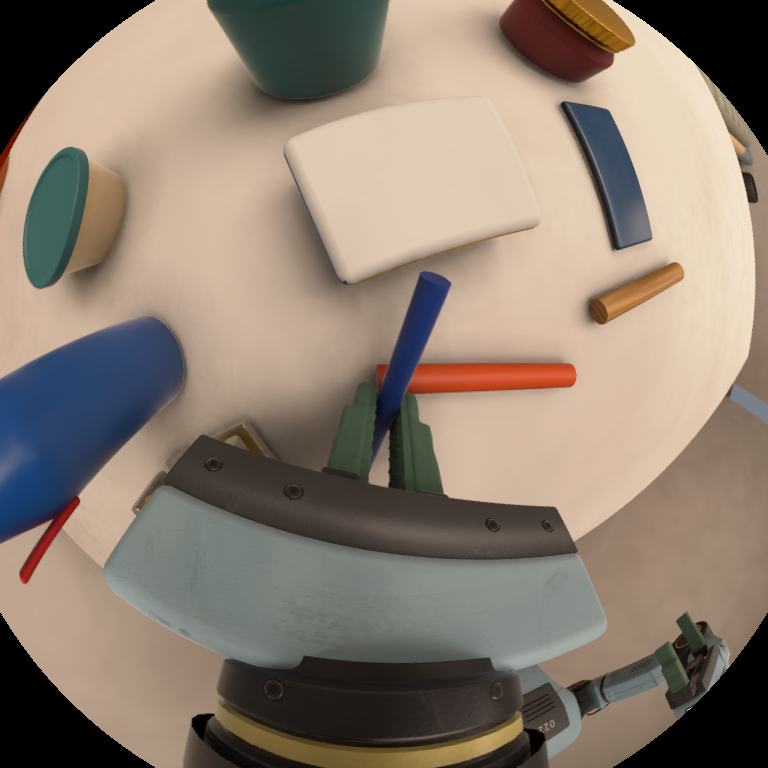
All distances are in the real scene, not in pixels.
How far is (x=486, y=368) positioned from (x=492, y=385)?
0.011m

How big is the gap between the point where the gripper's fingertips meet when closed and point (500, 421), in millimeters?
94

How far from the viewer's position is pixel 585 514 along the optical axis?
0.271m

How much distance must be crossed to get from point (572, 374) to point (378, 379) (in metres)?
0.135

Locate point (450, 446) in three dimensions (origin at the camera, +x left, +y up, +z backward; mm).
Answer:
(-49, -46, -190)

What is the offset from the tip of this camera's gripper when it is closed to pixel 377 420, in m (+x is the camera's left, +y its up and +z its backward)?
(0.003, -0.008, 0.016)

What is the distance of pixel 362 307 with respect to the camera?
14.6 centimetres

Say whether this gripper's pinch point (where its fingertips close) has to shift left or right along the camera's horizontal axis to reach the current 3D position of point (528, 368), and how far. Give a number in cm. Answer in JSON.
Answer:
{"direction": "right", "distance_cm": 9.2}

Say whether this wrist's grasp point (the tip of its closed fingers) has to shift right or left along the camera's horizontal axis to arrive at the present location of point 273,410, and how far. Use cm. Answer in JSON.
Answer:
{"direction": "left", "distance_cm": 7.2}

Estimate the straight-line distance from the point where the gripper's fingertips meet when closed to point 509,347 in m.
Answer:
0.090

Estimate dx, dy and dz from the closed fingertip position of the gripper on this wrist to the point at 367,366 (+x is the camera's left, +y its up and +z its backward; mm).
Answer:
(10, 21, -7)

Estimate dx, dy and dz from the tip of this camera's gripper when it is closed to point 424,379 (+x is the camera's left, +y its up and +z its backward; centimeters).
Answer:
(-2.2, 1.3, 0.5)

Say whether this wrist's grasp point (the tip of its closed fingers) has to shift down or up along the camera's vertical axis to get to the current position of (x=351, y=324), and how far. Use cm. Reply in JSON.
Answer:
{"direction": "up", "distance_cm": 4.4}

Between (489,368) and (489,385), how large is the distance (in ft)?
0.033

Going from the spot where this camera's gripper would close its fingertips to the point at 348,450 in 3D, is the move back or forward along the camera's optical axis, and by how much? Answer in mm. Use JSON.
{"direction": "back", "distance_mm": 61}

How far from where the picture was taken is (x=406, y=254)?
0.299ft

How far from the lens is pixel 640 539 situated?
1320 millimetres

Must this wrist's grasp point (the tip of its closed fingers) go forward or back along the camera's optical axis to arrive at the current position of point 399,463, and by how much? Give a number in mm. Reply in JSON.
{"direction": "back", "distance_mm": 53}

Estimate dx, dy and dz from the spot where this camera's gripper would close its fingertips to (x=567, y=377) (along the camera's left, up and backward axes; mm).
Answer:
(-127, 15, -4)

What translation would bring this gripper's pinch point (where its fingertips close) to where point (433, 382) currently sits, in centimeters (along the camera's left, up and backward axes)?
(-2.8, 1.1, 0.4)
